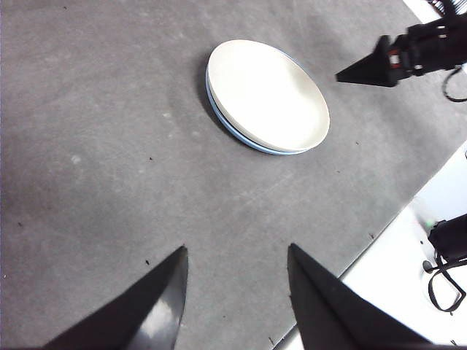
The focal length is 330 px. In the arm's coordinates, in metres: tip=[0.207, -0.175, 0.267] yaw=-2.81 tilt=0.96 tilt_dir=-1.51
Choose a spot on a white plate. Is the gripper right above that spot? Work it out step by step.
White plate: at (266, 96)
Where the gripper would land: (151, 332)
Offset right in the image ≈ 0.132 m
Offset up in the image ≈ 0.337 m
Image right, in the arm's axes = (cos(yaw), sin(yaw)) = (cos(-2.81), sin(-2.81)) = (-0.946, -0.326)
Image up, in the arm's axes = (-sin(yaw), cos(yaw)) = (0.326, -0.946)
Move = offset right × image right + offset up × image up = 0.132 × (-0.946, -0.326) + 0.337 × (0.326, -0.946) = (-0.015, -0.362) m
Target = tip + move = (0.207, -0.175) + (-0.015, -0.362) = (0.192, -0.537) m
Length of the move = √((-0.015)² + (-0.362)²) = 0.362 m
Lined up (within 0.02 m)? 0.362 ≥ 0.02, so no
